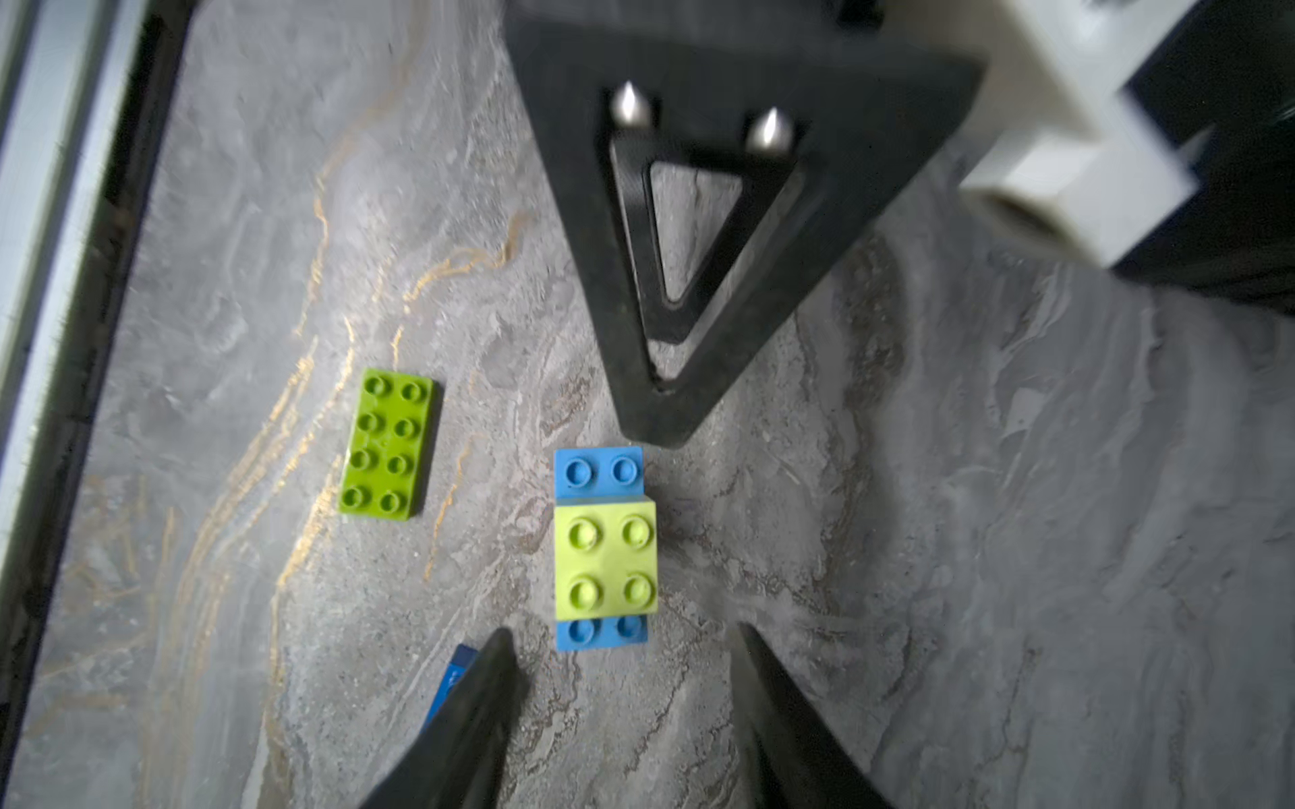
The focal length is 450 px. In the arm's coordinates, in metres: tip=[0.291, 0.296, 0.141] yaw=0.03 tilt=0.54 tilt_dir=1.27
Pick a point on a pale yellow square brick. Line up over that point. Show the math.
Pale yellow square brick: pixel (605, 564)
Spot straight below the gripper: (601, 579)
Error right in the picture ≈ 0.001 m
Error up in the picture ≈ 0.004 m
Picture right, in the arm's axes = (cos(yaw), sin(yaw)) = (cos(0.03), sin(0.03)) = (1.000, 0.030)
Picture up, in the arm's axes = (-sin(yaw), cos(yaw)) = (-0.030, 1.000)
Move = error right · picture right + error up · picture up = 0.001 · (1.000, 0.030) + 0.004 · (-0.030, 1.000) = (0.001, 0.004) m
Goal = tip + move = (0.291, 0.296) + (0.001, 0.004) = (0.292, 0.300) m
Length of the move = √(0.001² + 0.004²) = 0.004 m
Lined up to begin with (within 0.02 m)? 0.004 < 0.02, so yes
